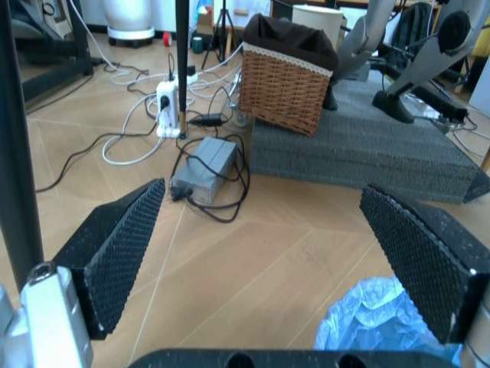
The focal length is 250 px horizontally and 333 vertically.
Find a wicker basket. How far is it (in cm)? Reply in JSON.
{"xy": [283, 91], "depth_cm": 82.4}
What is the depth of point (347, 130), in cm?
92.4
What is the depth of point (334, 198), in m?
0.82
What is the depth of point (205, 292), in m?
0.56
